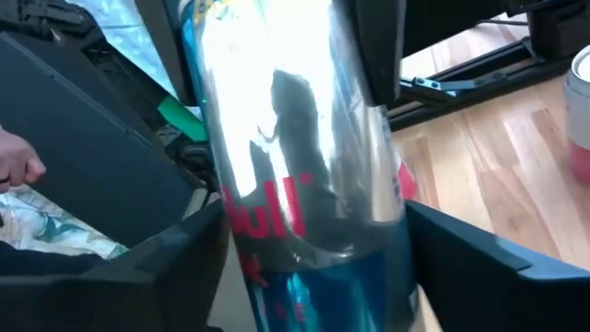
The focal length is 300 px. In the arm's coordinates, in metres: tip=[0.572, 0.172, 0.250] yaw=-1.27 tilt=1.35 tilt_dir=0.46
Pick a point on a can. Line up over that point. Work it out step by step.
Can: pixel (306, 167)
Going straight down, the gripper lands at: (322, 215)
Gap right in the image ≈ 0.016 m (measured parallel to the ground, though from here the point appears left of the landing spot)
Gap up in the image ≈ -0.023 m (measured parallel to the ground, though from here the point appears above the landing spot)
Image right, in the arm's axes = (cos(yaw), sin(yaw)) = (cos(-1.27), sin(-1.27)) = (0.296, -0.955)
Image up, in the arm's axes = (-sin(yaw), cos(yaw)) = (0.955, 0.296)
Move = gap right · image right + gap up · image up = 0.016 · (0.296, -0.955) + (-0.023) · (0.955, 0.296) = (-0.017, -0.022) m
New position = tip + move = (0.572, 0.172) + (-0.017, -0.022) = (0.555, 0.150) m
Length of the move = √((-0.017)² + (-0.022)²) = 0.028 m
Lined up to begin with (within 0.02 m)? 0.028 ≥ 0.02, so no
